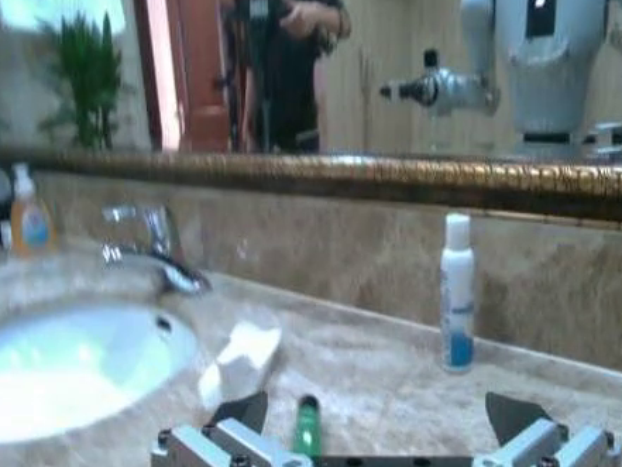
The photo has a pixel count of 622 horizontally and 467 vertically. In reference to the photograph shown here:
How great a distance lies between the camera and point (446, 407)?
1.559 ft

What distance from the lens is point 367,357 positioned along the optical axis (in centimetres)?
58.3

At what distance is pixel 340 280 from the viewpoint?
28.26 inches

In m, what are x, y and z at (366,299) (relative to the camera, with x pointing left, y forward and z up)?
(-0.084, 0.692, -0.076)

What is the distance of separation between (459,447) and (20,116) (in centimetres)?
165.7

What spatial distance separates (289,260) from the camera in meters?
0.780

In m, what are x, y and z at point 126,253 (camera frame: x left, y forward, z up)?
(0.306, 0.796, -0.025)

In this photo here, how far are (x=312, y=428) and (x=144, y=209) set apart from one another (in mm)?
512

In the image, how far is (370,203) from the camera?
26.08 inches

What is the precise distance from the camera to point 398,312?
0.660 meters

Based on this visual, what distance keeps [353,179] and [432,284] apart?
0.521ft

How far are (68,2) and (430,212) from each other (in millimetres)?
1556

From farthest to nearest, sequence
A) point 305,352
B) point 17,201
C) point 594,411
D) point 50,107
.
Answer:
point 50,107, point 17,201, point 305,352, point 594,411

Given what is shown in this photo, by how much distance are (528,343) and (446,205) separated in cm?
16.6

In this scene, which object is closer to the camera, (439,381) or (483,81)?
(439,381)

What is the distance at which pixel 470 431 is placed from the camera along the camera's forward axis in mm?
438

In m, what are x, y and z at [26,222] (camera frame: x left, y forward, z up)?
(0.686, 1.177, 0.019)

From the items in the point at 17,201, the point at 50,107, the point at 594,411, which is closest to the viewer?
the point at 594,411

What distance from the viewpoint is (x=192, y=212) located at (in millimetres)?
927

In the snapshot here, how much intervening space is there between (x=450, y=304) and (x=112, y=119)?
1284mm

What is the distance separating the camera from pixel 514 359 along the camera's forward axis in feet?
1.757

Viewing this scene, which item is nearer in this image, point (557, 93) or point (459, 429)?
point (459, 429)
